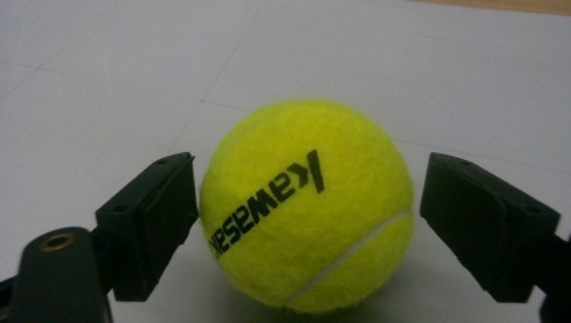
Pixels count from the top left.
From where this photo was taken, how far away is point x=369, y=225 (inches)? about 2.8 in
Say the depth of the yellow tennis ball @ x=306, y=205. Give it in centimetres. about 6.8 cm
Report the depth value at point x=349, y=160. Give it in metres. about 0.071 m
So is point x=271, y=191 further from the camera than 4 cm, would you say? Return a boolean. true
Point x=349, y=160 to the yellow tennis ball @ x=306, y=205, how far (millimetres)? about 15 mm
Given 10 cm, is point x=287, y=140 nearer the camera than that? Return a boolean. true
